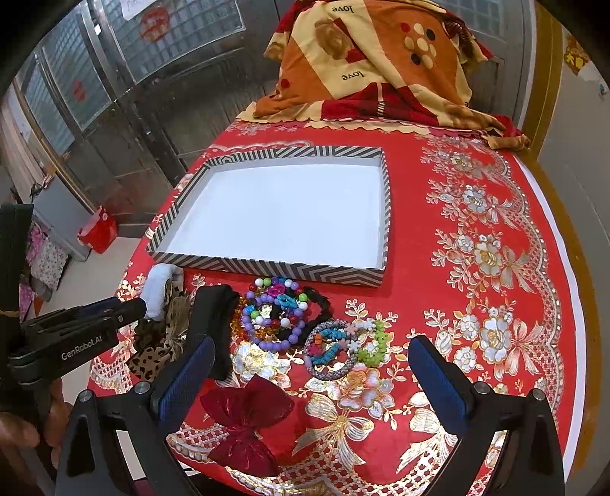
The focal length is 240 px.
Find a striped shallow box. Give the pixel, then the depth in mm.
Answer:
(385,214), 265 mm

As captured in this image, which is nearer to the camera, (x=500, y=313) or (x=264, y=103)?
(x=500, y=313)

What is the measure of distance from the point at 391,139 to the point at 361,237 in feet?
0.891

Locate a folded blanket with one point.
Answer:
(362,65)

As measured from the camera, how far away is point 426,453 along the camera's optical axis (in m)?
0.153

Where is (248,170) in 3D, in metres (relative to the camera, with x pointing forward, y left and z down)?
(0.401, 0.111, -0.188)

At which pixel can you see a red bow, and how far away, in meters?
(244, 427), 0.181 meters

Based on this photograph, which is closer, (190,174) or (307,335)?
(307,335)

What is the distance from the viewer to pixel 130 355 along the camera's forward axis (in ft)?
0.835

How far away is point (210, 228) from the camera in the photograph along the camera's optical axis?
13.31 inches

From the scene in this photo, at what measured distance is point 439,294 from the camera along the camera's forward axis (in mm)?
234

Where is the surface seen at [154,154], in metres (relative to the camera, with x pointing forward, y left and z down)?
(0.960, 0.832, -0.630)

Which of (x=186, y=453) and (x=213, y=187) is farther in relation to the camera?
(x=213, y=187)

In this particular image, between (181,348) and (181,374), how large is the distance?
7.72 inches

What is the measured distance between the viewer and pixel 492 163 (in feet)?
1.082

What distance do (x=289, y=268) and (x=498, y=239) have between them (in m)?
0.293

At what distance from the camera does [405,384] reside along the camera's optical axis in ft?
0.640

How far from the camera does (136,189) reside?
1287mm

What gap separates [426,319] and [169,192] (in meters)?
1.515

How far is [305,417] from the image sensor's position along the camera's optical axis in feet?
0.640
